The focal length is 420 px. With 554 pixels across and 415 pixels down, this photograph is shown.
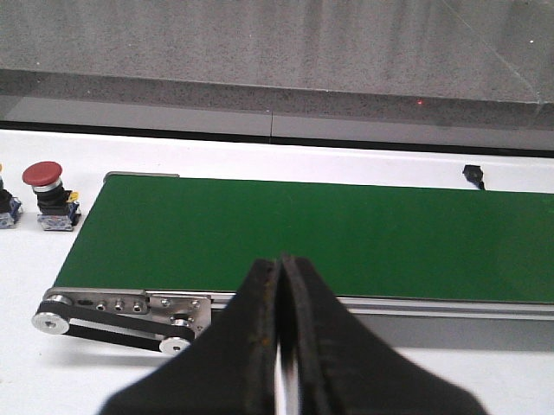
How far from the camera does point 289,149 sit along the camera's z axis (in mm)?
644

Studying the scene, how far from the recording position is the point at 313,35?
0.760 m

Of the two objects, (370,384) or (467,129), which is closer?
(370,384)

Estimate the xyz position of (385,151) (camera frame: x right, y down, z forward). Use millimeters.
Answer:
(166, -56, 652)

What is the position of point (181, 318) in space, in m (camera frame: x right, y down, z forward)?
(-0.081, 0.110, 0.358)

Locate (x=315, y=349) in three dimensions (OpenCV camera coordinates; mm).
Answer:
(6, 27, 72)

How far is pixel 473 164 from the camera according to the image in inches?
24.67

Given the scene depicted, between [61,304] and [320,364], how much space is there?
0.320m

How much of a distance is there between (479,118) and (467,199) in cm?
20.8

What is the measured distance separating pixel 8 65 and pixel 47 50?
0.213 ft

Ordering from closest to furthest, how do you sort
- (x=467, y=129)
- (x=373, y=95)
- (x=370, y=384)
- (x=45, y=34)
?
(x=370, y=384)
(x=373, y=95)
(x=467, y=129)
(x=45, y=34)

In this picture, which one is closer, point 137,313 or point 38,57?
point 137,313

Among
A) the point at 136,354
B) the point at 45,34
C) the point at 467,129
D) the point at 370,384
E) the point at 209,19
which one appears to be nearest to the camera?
the point at 370,384

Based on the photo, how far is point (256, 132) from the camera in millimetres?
648

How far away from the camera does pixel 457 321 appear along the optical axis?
1.393 ft

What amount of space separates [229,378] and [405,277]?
1.103 feet

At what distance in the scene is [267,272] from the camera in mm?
106

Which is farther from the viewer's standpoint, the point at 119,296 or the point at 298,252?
the point at 298,252

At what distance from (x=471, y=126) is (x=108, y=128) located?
1.769 ft

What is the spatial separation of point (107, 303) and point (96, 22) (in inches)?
22.55

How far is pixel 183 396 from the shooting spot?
0.058 meters

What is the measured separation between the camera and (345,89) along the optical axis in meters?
0.594

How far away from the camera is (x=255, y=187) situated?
45.8 cm
